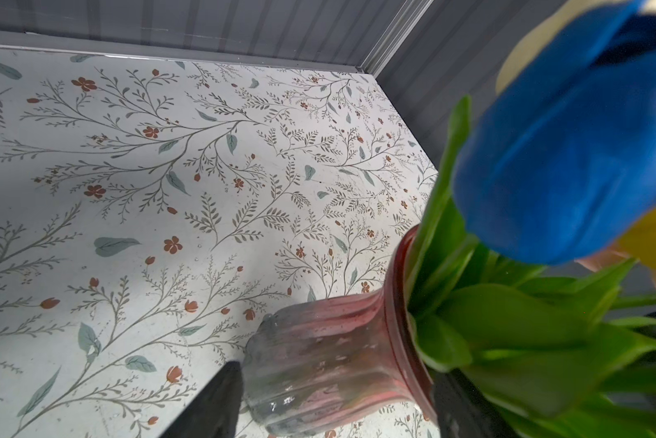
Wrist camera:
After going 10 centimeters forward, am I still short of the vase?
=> no
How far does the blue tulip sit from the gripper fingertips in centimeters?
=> 9
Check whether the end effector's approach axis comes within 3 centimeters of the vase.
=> no
